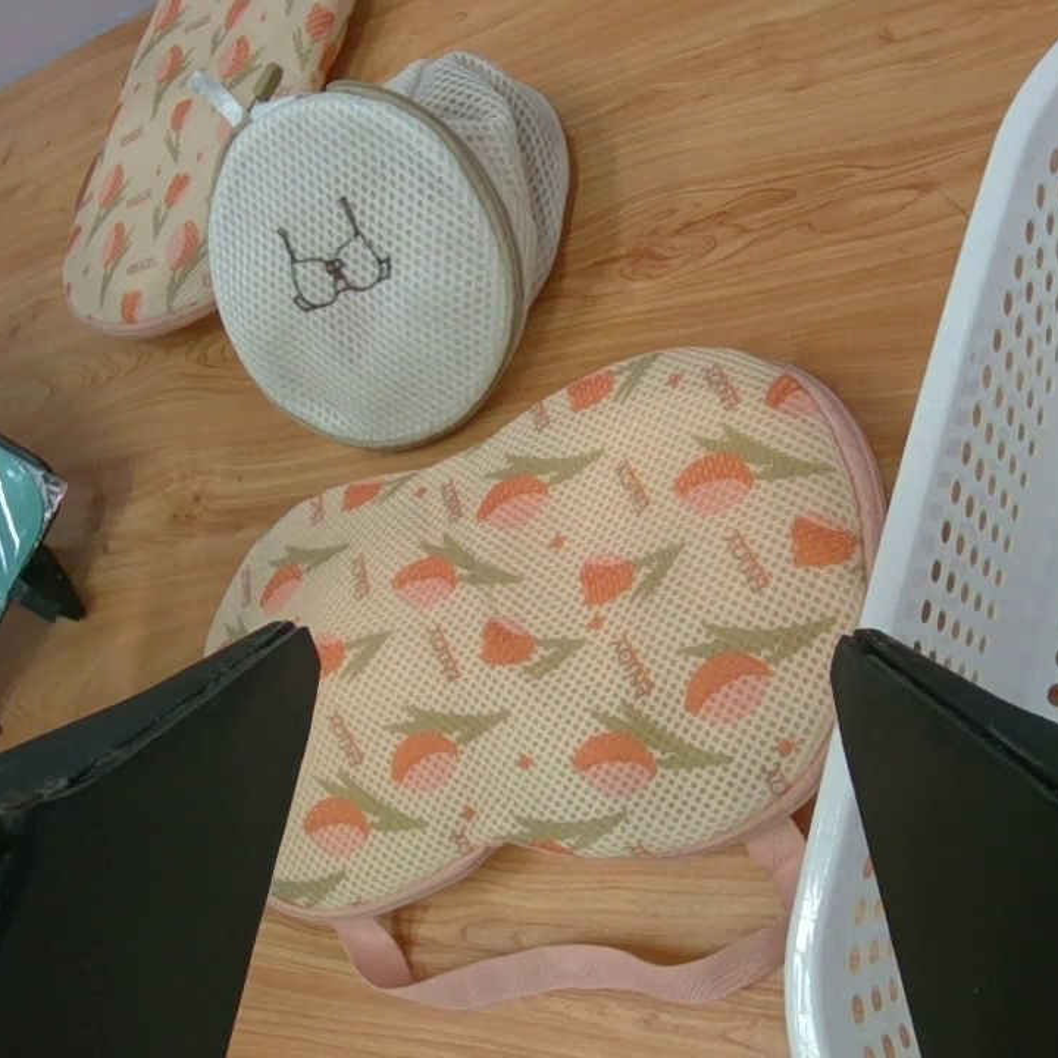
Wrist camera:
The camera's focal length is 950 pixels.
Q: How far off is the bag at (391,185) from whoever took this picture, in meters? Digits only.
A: 0.390
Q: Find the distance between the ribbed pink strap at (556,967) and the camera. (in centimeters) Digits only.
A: 35.0
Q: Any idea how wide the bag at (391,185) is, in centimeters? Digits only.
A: 16.4
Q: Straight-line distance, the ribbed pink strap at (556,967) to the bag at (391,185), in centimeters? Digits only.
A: 31.4
